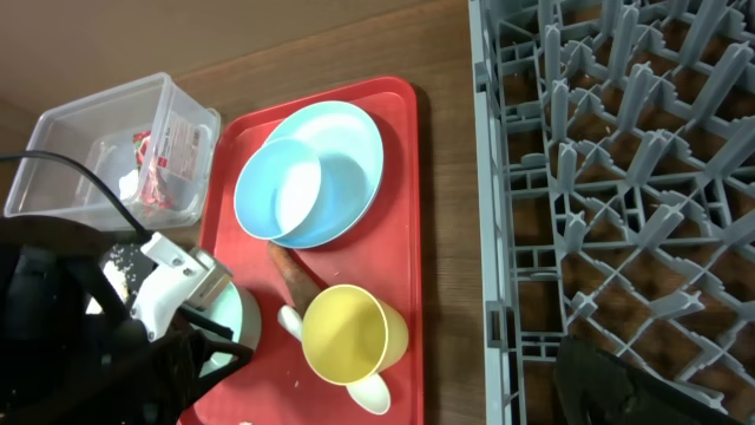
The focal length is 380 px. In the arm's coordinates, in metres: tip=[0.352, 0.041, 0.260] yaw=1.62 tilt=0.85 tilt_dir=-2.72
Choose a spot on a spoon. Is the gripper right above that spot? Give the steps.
Spoon: pixel (368, 391)
Going straight down, the gripper lands at: (494, 352)
Offset right in the picture ≈ -0.116 m
Offset up in the picture ≈ -0.034 m
Picture right, in the arm's axes = (cos(yaw), sin(yaw)) = (cos(1.62), sin(1.62)) = (-0.049, 0.999)
Picture up, in the arm's axes = (-sin(yaw), cos(yaw)) = (-0.999, -0.049)
Move = offset right · picture right + offset up · picture up = -0.116 · (-0.049, 0.999) + (-0.034) · (-0.999, -0.049) = (0.040, -0.114) m
Goal = tip + move = (0.352, 0.041) + (0.040, -0.114) = (0.392, -0.073) m
Distance to move = √(0.040² + (-0.114)²) = 0.121 m
Lined up (within 0.02 m)? 0.121 ≥ 0.02, so no
